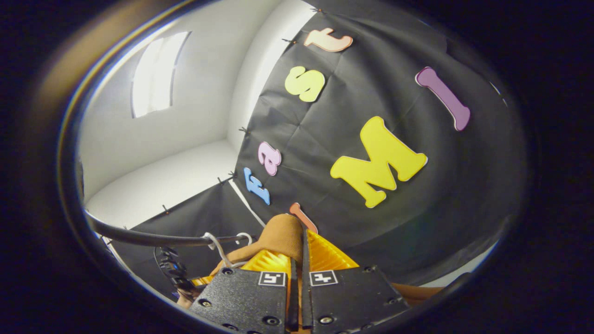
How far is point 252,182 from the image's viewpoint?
3.755 ft

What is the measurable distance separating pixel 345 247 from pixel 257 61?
212.6cm

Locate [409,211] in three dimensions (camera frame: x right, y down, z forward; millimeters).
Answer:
(457, 194, 466)

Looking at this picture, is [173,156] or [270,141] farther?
[173,156]

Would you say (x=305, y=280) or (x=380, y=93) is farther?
(x=380, y=93)

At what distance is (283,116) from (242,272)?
82.5 cm

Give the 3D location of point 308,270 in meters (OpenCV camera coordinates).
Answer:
(0.006, 0.073, 0.076)

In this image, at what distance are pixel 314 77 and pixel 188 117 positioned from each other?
1788 mm

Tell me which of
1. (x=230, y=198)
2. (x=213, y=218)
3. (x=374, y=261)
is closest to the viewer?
(x=374, y=261)

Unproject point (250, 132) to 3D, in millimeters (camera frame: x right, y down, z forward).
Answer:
(-347, -311, 1003)

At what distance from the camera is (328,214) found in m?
0.74

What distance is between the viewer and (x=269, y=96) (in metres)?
0.79

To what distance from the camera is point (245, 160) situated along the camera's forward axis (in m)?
1.14

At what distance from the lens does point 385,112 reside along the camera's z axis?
0.43 m

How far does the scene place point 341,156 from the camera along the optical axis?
614 mm

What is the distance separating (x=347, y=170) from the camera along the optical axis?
1.996ft

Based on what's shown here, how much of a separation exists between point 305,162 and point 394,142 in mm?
443

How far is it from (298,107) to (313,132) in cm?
17.3

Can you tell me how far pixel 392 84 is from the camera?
1.211ft

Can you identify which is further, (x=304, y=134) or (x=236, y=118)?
(x=236, y=118)

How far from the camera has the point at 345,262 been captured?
0.270 ft

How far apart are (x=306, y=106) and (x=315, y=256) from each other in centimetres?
71.3

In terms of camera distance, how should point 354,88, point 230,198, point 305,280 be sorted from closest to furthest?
1. point 305,280
2. point 354,88
3. point 230,198
